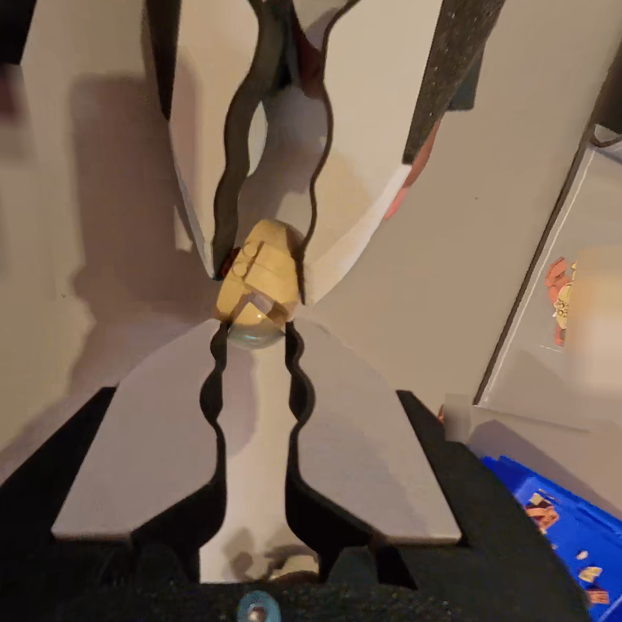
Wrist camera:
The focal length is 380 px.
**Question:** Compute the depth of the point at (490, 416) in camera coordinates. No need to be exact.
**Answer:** It's about 12 inches away.

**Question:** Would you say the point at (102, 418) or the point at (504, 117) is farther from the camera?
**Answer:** Looks like the point at (504, 117).

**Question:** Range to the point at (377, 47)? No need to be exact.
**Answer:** I'd say 4 inches.

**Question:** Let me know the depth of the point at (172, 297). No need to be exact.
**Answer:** 8 inches.

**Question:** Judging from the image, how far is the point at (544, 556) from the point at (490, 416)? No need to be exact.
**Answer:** It's about 11 inches.

